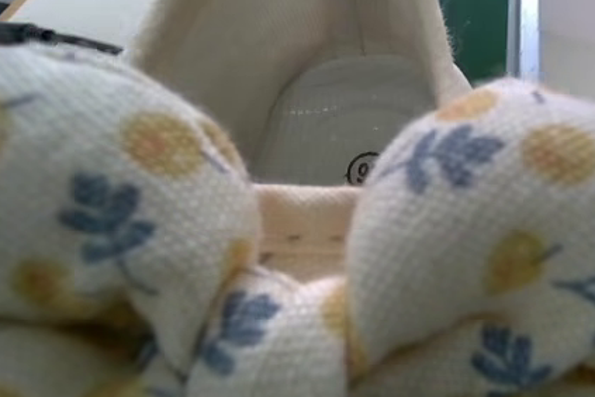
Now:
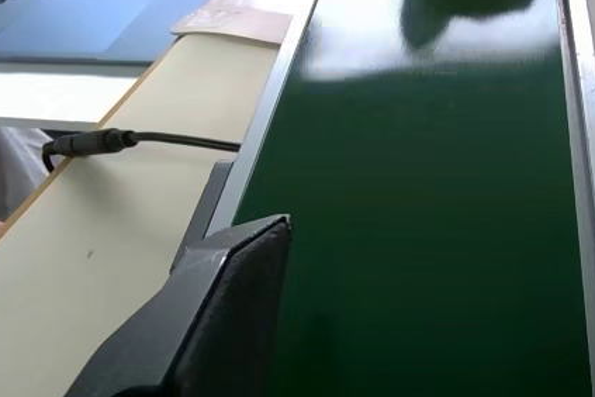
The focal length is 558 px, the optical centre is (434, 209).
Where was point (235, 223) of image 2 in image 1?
hidden
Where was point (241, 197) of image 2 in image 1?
hidden
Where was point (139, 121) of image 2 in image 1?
[58, 14]
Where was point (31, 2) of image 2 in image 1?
out of view
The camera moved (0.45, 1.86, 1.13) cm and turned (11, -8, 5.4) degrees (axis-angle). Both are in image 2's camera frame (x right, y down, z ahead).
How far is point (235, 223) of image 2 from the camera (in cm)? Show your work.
Same point in image 1: hidden, so can't triangulate
Estimated depth: about 12.5 cm
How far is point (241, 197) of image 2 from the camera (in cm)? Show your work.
Same point in image 1: hidden, so can't triangulate
Estimated depth: about 13.2 cm
